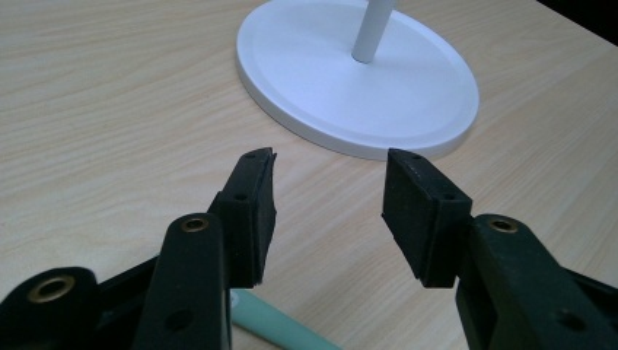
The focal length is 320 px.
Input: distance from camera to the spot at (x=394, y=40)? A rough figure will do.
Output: 30 centimetres.
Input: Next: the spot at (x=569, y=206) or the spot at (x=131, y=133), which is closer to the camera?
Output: The spot at (x=131, y=133).
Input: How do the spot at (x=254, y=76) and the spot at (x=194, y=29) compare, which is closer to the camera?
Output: The spot at (x=254, y=76).
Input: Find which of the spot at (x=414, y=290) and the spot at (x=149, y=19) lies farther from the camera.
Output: The spot at (x=149, y=19).
